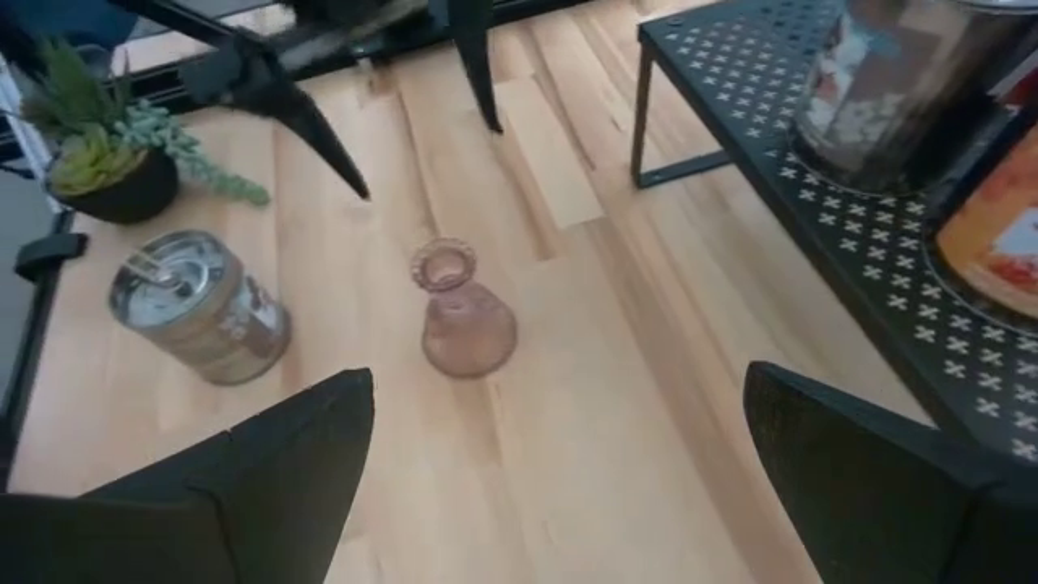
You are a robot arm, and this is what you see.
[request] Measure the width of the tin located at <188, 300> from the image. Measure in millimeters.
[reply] Around 75 millimeters
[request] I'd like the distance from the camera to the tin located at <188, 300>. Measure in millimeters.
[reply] Around 321 millimeters
